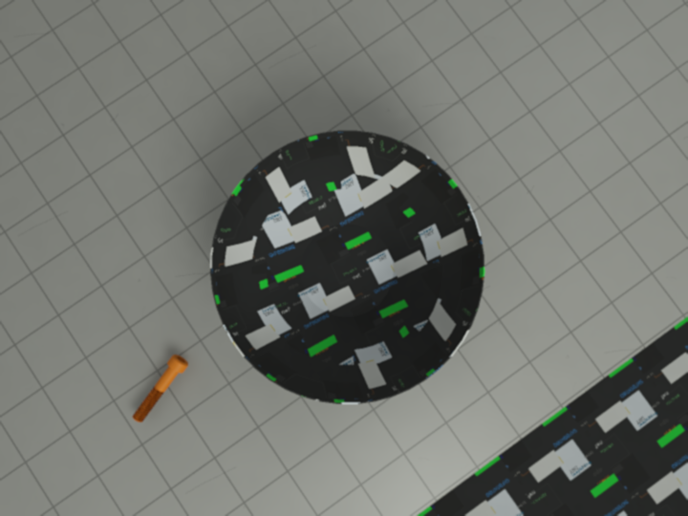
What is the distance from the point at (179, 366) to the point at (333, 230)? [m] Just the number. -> 0.204
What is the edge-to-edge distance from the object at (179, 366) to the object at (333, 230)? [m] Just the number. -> 0.095
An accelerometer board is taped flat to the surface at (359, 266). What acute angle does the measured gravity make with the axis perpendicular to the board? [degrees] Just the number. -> 0
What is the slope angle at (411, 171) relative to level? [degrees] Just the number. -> 62
